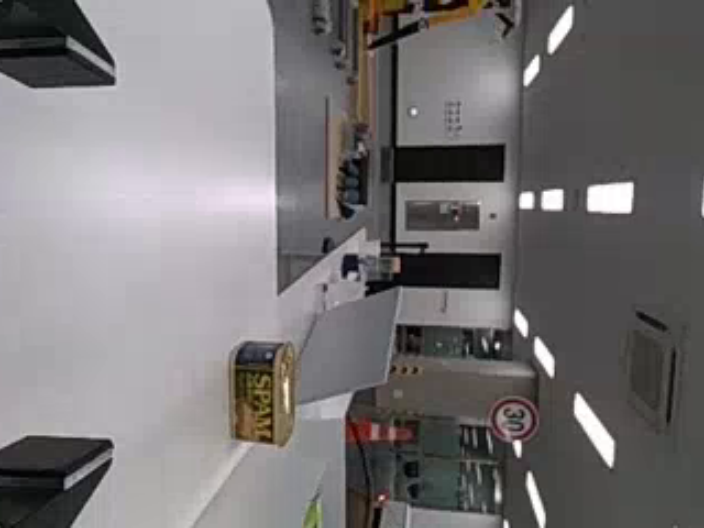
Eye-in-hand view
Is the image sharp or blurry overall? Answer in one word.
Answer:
Blurry
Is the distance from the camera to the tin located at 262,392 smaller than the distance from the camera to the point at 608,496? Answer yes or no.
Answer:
yes
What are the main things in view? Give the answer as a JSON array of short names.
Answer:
["food can", "white table", "black gripper fingers", "round speed limit sign", "ceiling lights", "ceiling vent", "traffic cone", "grey panel"]
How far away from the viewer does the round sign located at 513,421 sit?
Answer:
468 cm
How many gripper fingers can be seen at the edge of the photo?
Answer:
Two fingers
